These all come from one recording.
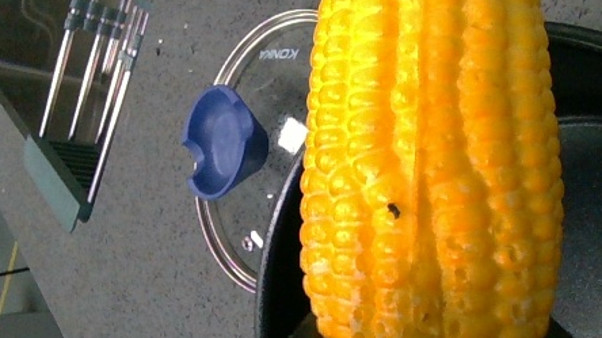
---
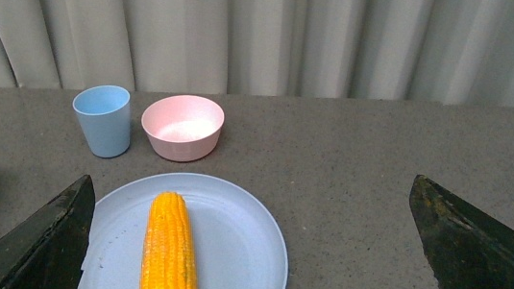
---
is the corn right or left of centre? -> Left
